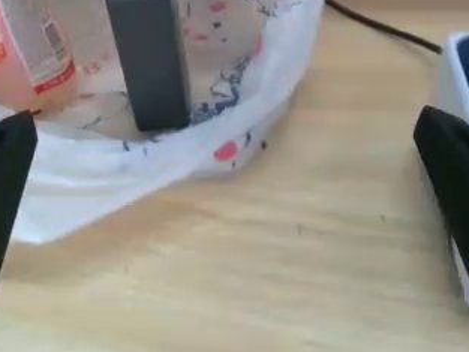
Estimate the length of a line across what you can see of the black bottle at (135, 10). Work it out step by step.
Physical size ≈ 3.8 cm
Endpoints: (110, 16), (176, 3)
Size in the image = √((176 - 110)² + (16 - 3)²) = 67 px
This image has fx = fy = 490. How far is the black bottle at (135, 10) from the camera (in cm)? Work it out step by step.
Depth = focal length · physical size / size in the image = 490 · 3.8 / 67 = 27.8 cm
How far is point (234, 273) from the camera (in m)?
0.244
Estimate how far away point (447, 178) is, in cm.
11.2
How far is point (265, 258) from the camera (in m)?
0.249
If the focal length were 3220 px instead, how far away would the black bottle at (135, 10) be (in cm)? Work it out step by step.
Depth = focal length · physical size / size in the image = 3220 · 3.8 / 67 = 182.6 cm
